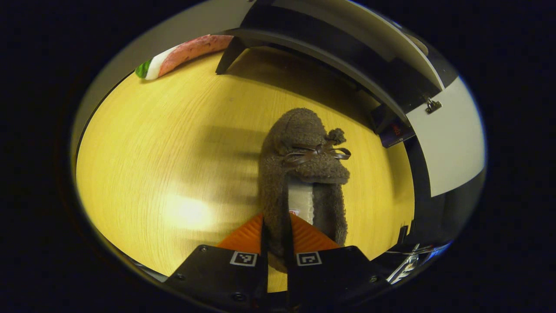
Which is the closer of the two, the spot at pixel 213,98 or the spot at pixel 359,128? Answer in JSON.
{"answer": "spot at pixel 213,98"}
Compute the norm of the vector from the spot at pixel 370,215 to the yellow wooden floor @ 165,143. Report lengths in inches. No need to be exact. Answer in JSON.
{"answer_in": 17}
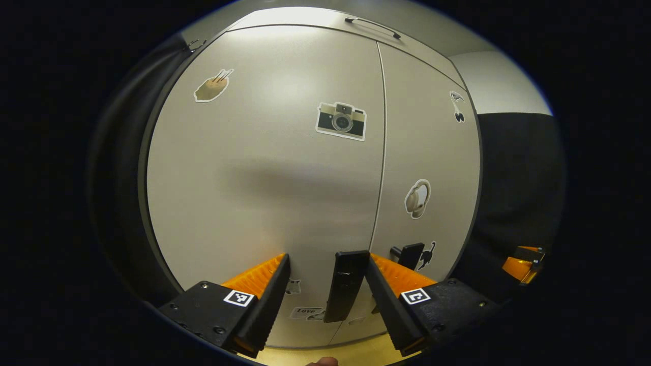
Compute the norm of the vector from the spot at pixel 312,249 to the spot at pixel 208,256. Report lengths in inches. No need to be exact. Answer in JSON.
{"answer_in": 5}
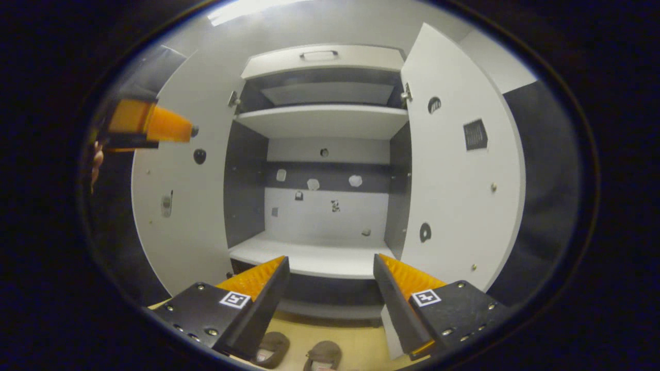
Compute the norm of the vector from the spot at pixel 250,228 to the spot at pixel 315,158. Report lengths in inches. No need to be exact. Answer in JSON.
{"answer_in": 15}
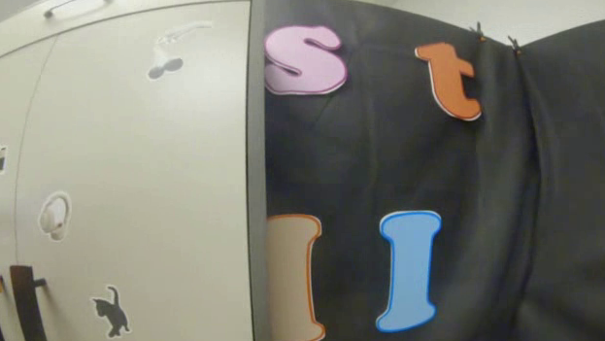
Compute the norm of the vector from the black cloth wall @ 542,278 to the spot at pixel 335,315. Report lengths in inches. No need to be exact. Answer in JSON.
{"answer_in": 22}
